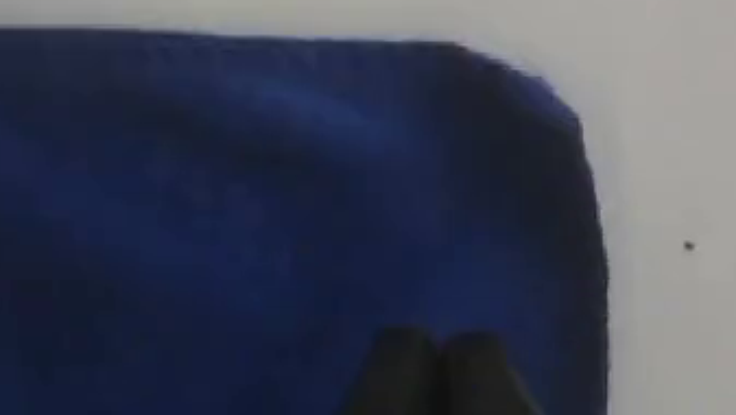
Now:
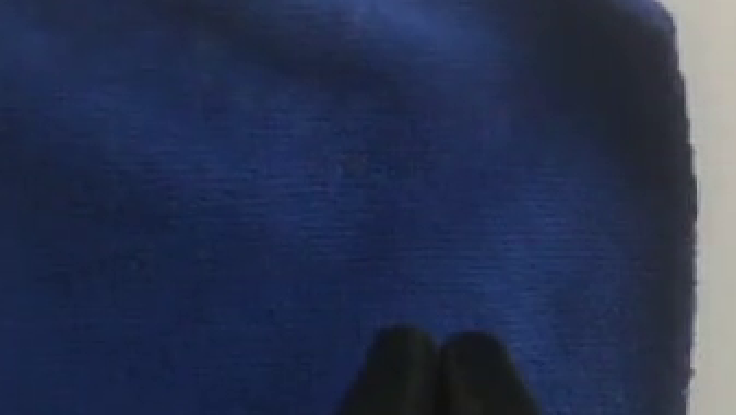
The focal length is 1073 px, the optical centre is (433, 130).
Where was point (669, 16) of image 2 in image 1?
[575, 116]
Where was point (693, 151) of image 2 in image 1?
[602, 232]
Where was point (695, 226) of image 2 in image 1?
[607, 293]
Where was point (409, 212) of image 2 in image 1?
[352, 291]
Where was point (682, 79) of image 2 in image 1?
[589, 171]
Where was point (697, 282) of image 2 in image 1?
[610, 344]
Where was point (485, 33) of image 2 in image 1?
[417, 131]
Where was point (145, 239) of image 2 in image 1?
[117, 322]
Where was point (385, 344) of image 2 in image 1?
on the gripper
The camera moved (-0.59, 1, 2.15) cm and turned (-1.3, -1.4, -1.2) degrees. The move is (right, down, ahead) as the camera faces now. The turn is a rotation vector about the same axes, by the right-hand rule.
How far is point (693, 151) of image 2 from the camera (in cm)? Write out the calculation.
Same point in image 1: (602, 232)
Lens distortion: small
With the camera's turn undone = (602, 232) rotated by (1.3, 1.4, 1.2) degrees = (627, 212)
Parallax in x = 627 − 693 = -66 px
Pixels from centre = 627 − 433 = 194 px
Depth = (focal length × move right − pixels from centre × move ahead) ÷ parallax = (1073 × (-0.59) − 194 × 2.15) ÷ (-66) = (-633.07 − 417.1) ÷ (-66) = -1050.17 ÷ (-66) = 15.9 cm
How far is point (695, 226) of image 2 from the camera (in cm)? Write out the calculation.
Same point in image 1: (607, 293)
Lens distortion: small
With the camera's turn undone = (607, 293) rotated by (1.3, 1.4, 1.2) degrees = (630, 273)
Parallax in x = 630 − 695 = -65 px
Pixels from centre = 630 − 433 = 197 px
Depth = (focal length × move right − pixels from centre × move ahead) ÷ parallax = (1073 × (-0.59) − 197 × 2.15) ÷ (-65) = (-633.07 − 423.55) ÷ (-65) = -1056.62 ÷ (-65) = 16.3 cm
